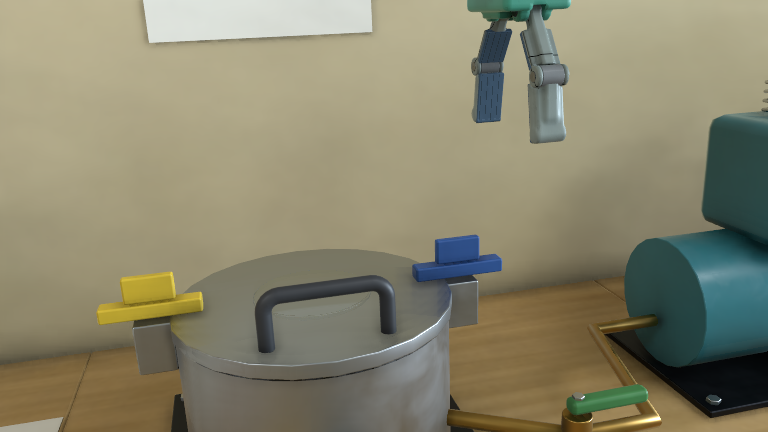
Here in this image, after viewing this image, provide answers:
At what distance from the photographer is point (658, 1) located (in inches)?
35.16

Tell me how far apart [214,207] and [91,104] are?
0.599 ft

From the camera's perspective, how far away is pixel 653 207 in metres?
0.981

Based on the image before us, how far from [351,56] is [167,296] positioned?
408mm

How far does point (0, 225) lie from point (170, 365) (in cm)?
37.6

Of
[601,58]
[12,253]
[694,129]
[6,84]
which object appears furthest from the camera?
[694,129]

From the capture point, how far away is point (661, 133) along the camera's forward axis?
95.0cm

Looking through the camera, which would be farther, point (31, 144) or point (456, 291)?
point (31, 144)

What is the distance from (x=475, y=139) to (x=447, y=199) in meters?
0.088

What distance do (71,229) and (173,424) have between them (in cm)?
28.6

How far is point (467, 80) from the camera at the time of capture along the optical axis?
859 millimetres

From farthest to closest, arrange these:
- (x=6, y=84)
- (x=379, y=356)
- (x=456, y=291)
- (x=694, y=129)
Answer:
(x=694, y=129) → (x=6, y=84) → (x=456, y=291) → (x=379, y=356)

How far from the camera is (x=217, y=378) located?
47.6cm

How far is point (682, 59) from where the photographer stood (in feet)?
3.036

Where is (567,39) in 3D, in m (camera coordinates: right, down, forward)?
(0.242, -0.233, 0.876)

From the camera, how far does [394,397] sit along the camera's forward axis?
48.6 centimetres

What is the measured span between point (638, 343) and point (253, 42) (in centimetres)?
57.5

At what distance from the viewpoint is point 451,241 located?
57.8 centimetres

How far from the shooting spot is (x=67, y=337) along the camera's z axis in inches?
32.47

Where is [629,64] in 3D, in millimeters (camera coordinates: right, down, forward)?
(336, -207, 908)

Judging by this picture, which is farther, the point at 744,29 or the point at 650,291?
the point at 744,29

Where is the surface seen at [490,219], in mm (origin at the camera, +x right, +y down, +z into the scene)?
(148, 5, 921)

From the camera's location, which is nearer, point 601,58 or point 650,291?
point 650,291
